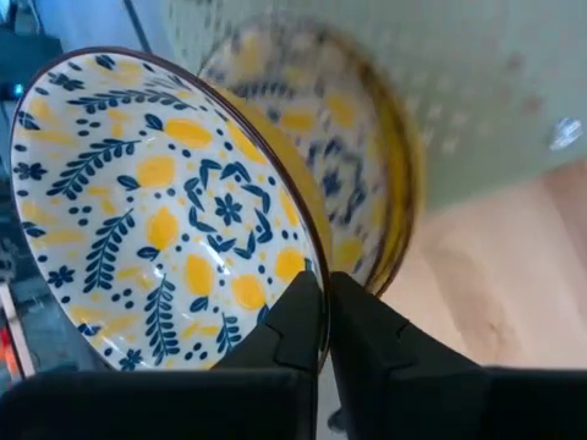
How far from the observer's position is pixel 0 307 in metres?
2.581

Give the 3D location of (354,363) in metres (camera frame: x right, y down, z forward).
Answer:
(0.012, 0.028, 0.076)

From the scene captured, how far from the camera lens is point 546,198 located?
26.3 centimetres

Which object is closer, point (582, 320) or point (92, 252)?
point (92, 252)

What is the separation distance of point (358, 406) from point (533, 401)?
1.70 inches

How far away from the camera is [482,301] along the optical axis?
12.08 inches

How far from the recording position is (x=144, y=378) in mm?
35

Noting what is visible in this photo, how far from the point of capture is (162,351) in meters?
0.156

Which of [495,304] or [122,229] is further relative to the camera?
[495,304]

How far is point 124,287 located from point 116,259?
0.48 inches

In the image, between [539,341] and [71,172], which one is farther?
[539,341]

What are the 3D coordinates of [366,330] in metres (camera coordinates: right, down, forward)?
(0.013, 0.020, 0.072)

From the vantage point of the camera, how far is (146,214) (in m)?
0.163

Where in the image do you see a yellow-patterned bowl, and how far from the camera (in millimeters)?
(157,220), 163 millimeters

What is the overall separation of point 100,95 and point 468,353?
0.320 metres

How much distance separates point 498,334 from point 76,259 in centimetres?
29.3

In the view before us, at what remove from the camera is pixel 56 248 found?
15.6 cm

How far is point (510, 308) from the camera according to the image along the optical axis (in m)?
0.293
